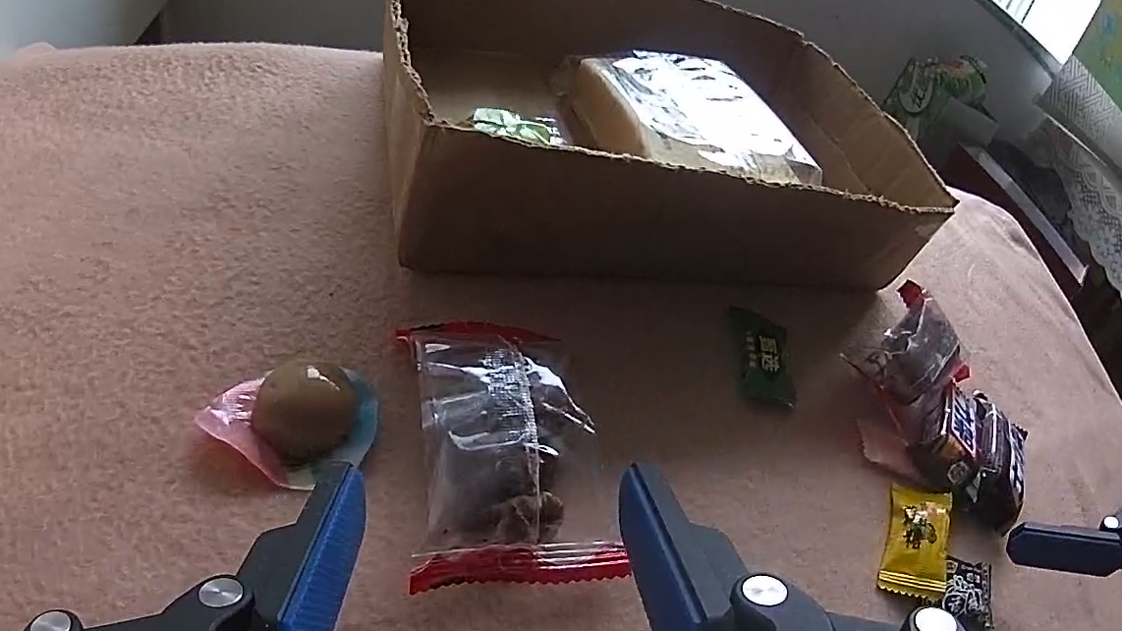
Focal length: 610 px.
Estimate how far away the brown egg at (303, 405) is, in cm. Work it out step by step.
True size ≈ 2.6 cm
Opposite edges: (270, 372), (340, 442)
Size in pixels = √((340 − 270)² + (442 − 372)²) = 99 px
Distance = focal length × true size ÷ size in pixels = 610 × 2.6 ÷ 99 = 16.0 cm
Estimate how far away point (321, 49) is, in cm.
28.9
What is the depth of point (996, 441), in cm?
19.6
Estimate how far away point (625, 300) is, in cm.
22.0
